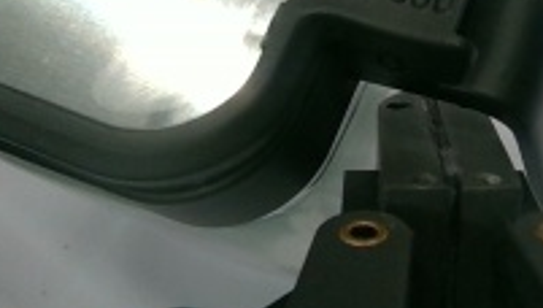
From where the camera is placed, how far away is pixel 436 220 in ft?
0.242

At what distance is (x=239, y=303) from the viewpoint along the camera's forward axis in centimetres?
15.4

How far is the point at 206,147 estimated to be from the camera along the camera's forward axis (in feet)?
0.281

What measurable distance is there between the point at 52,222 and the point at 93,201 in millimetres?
14

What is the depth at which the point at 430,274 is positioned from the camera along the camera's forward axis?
75mm

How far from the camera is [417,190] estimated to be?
0.242ft

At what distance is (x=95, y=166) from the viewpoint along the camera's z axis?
90 mm

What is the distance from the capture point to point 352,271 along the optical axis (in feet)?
0.206

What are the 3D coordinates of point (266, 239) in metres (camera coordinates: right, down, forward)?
(-0.001, 0.022, 0.157)

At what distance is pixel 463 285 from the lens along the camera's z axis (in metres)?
0.074

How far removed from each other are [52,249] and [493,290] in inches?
5.62

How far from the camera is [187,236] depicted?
0.167m

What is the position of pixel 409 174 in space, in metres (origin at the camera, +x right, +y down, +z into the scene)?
(0.018, 0.003, 0.076)

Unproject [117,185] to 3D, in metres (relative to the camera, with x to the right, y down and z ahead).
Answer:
(-0.021, 0.004, 0.090)
